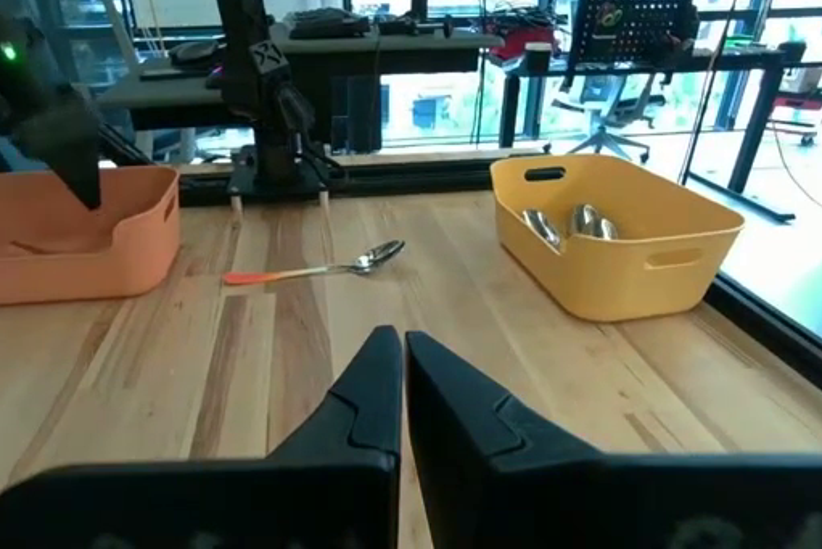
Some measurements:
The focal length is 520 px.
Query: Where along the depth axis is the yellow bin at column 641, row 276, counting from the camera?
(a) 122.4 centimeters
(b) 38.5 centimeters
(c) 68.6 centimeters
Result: (b) 38.5 centimeters
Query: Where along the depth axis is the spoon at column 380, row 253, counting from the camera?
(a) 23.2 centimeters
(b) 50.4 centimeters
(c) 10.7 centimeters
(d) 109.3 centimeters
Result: (b) 50.4 centimeters
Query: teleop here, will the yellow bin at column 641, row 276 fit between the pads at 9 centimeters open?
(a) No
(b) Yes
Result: (a) No
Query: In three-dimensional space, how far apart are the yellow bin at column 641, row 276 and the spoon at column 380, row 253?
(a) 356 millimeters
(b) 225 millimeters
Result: (b) 225 millimeters
